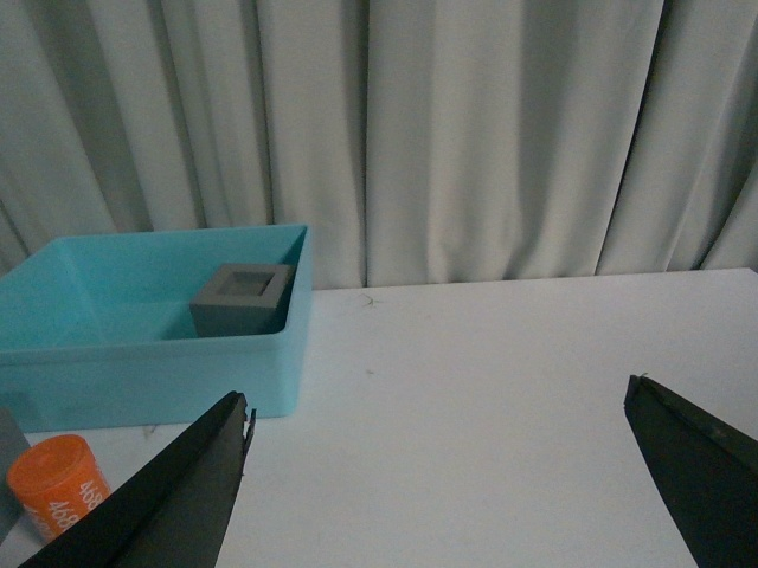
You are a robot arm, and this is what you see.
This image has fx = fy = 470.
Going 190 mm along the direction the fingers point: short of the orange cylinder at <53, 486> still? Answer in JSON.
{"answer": false}

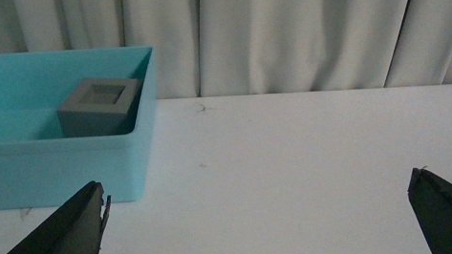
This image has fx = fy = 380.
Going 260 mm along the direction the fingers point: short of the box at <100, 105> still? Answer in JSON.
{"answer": true}

